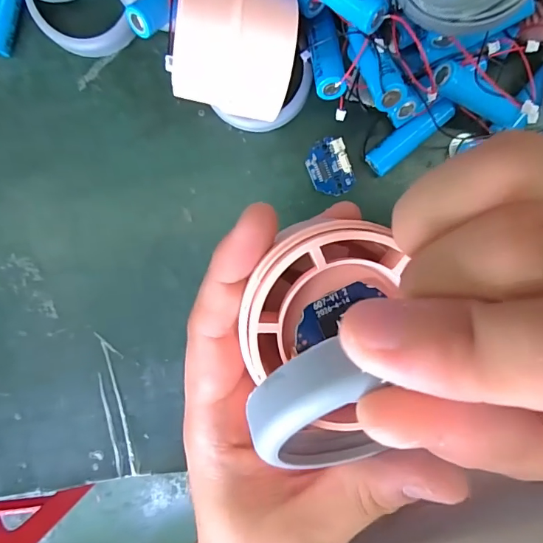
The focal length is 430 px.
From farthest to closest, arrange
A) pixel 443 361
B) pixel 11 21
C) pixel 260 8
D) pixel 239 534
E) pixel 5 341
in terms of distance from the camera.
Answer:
pixel 5 341 → pixel 11 21 → pixel 260 8 → pixel 239 534 → pixel 443 361

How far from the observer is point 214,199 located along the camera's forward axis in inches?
9.42

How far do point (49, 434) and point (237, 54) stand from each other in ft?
0.774

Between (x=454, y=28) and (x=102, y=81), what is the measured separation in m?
0.175

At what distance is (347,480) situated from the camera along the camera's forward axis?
12.3cm

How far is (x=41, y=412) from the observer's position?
0.855 feet

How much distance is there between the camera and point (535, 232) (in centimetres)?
6.2

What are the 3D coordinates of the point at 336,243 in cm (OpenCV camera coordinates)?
(1.7, -0.7, 10.8)

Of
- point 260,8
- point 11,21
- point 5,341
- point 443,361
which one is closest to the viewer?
point 443,361

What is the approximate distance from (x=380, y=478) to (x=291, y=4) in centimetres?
18.0

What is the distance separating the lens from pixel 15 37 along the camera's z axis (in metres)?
0.231

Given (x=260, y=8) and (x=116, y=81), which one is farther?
(x=116, y=81)

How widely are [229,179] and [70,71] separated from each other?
0.330 feet

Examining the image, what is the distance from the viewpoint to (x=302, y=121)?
0.233m

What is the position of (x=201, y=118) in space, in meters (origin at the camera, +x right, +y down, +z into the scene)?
(-0.036, -0.082, 0.232)

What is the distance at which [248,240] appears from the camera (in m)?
0.118

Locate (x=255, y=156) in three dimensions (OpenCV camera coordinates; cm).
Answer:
(-0.8, -6.3, 23.6)

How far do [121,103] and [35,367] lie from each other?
15.7 cm

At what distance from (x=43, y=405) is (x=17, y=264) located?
8.4 cm

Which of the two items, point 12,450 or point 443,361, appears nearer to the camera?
point 443,361

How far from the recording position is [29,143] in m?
0.240

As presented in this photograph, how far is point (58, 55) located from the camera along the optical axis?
234mm
